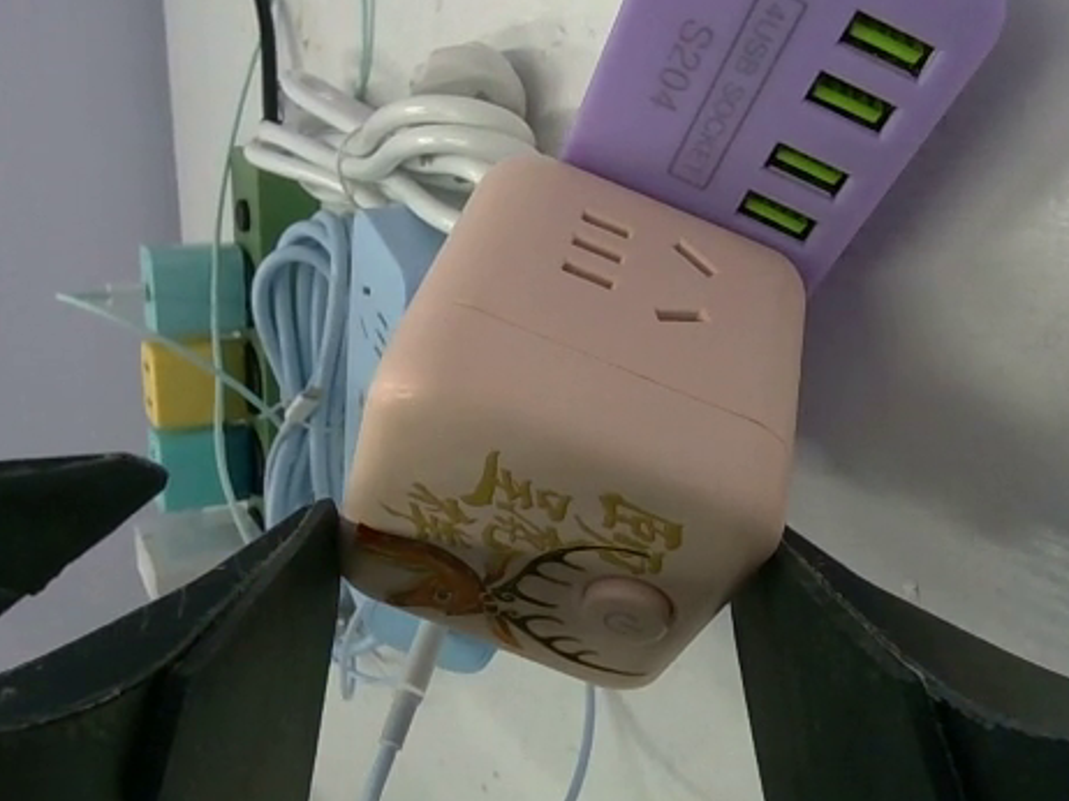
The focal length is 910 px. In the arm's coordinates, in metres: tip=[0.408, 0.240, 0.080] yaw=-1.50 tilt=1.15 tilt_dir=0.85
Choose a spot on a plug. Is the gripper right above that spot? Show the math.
Plug: at (568, 484)
Spot straight below the gripper: (539, 526)
Gap right in the picture ≈ 0.028 m
Gap up in the picture ≈ 0.015 m
Picture right, in the arm's axes = (cos(yaw), sin(yaw)) = (cos(-1.50), sin(-1.50)) = (0.071, -0.997)
Picture up, in the arm's axes = (-sin(yaw), cos(yaw)) = (0.997, 0.071)
Move = gap right * picture right + gap up * picture up = 0.028 * (0.071, -0.997) + 0.015 * (0.997, 0.071) = (0.017, -0.027) m
Target = tip + move = (0.408, 0.240) + (0.017, -0.027) = (0.425, 0.213) m
Length of the move = sqrt(0.017^2 + (-0.027)^2) = 0.032 m
Lined up (within 0.02 m)? 0.032 >= 0.02, so no
